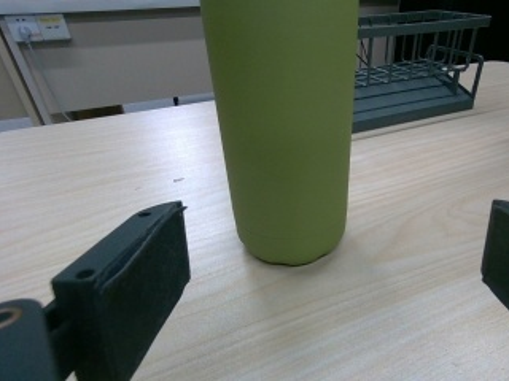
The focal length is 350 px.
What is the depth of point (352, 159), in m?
0.32
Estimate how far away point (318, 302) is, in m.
0.18
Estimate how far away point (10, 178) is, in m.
0.30
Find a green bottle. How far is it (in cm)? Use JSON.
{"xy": [285, 129], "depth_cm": 15.8}
